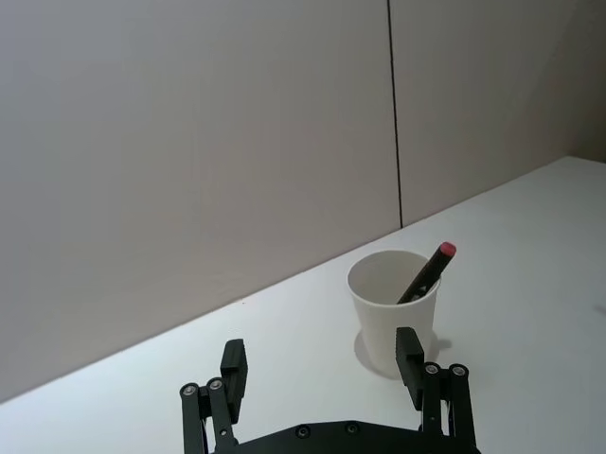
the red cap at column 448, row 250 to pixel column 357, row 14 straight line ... 13.1 inches
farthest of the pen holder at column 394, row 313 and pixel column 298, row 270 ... Pixel column 298, row 270
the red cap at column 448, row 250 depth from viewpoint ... 12.5 inches
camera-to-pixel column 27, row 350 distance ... 16.2 inches
